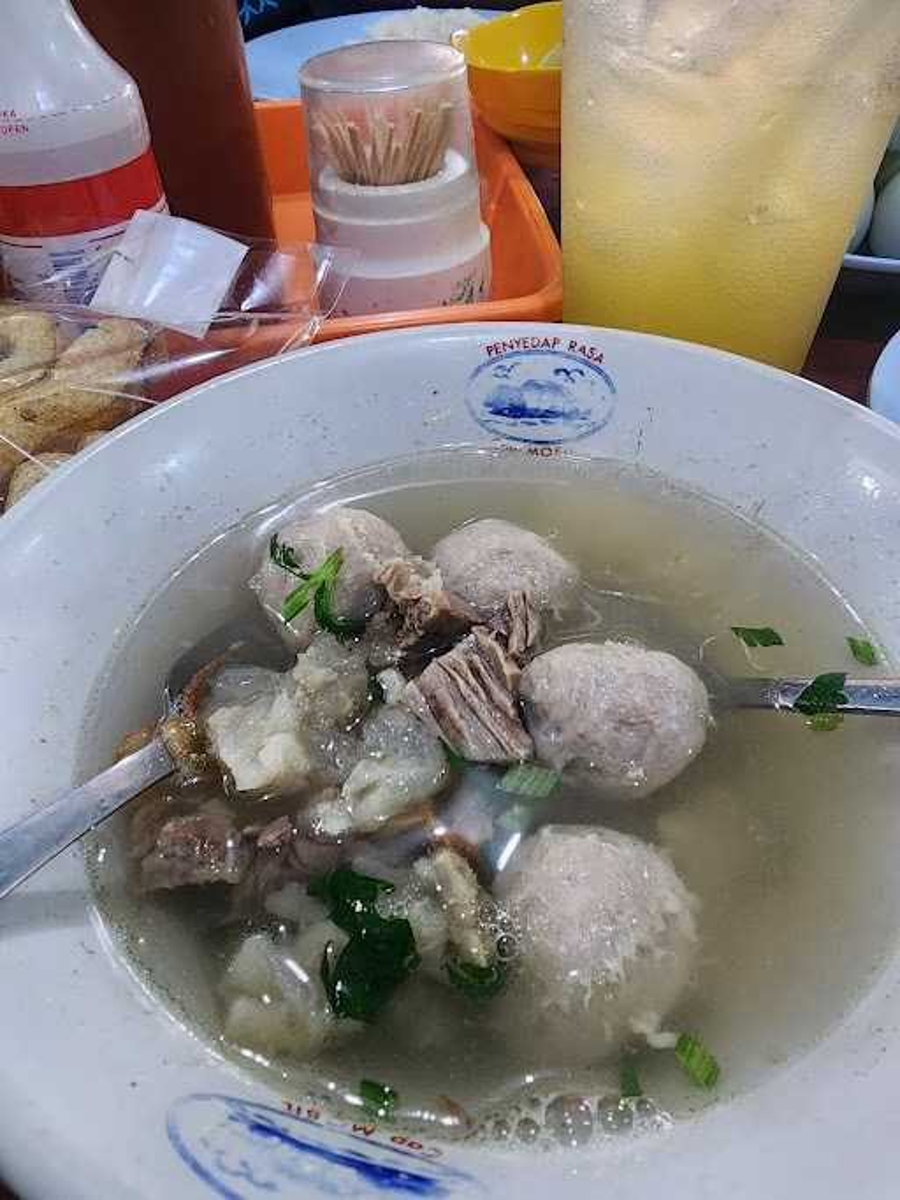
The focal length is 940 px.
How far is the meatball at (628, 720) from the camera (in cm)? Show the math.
Endpoints: (525, 720), (713, 720)
True span ≈ 3.5 cm
Span in the image = 713 - 525 = 188 px
Depth = focal length × true span / span in the image = 940 × 3.5 / 188 = 17.5 cm
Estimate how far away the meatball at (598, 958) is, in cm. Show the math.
Endpoints: (593, 826), (593, 1061)
True span ≈ 3.7 cm
Span in the image = 1061 - 826 = 235 px
Depth = focal length × true span / span in the image = 940 × 3.7 / 235 = 14.8 cm
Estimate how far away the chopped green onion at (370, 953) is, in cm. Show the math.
Endpoints: (348, 866), (369, 1021)
True span ≈ 2.5 cm
Span in the image = √((369 - 348)² + (1021 - 866)²) = 156 px
Depth = focal length × true span / span in the image = 940 × 2.5 / 156 = 15.1 cm
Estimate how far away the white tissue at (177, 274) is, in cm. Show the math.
Endpoints: (112, 253), (225, 302)
True span ≈ 3.3 cm
Span in the image = √((225 - 112)² + (302 - 253)²) = 123 px
Depth = focal length × true span / span in the image = 940 × 3.3 / 123 = 25.2 cm
